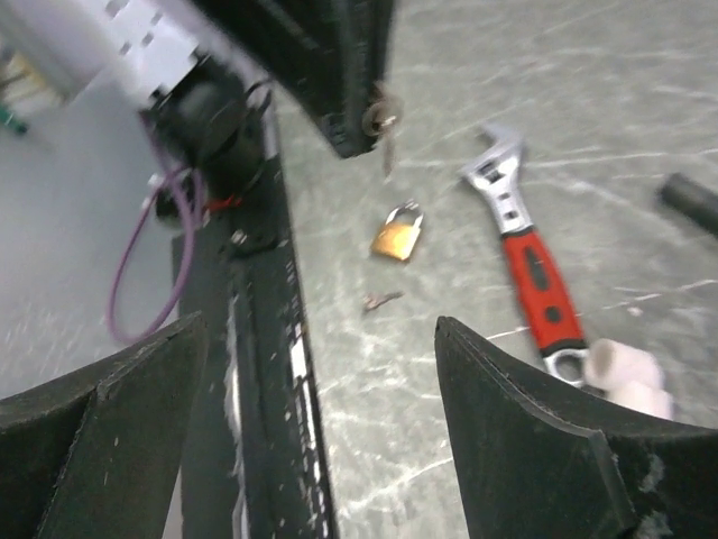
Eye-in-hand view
**To back off from the white fitting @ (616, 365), should the gripper head left or right in the camera's view?**
left

**On which side of the white fitting, left or right as the camera sees it, should a brace go so it doesn't tip when the gripper pushes it sideways?**
right

